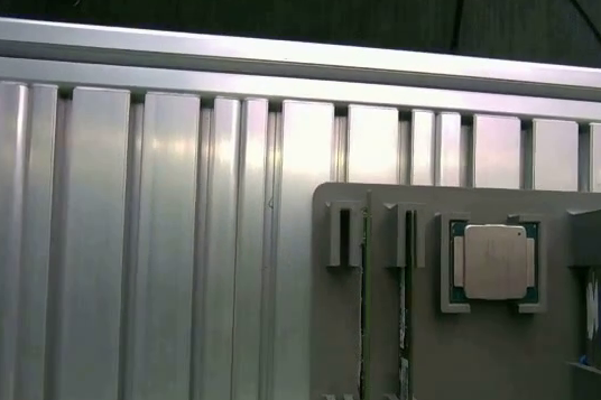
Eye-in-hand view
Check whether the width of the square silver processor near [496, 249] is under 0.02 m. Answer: No
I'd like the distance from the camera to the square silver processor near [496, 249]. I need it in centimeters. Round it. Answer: Around 25 cm.
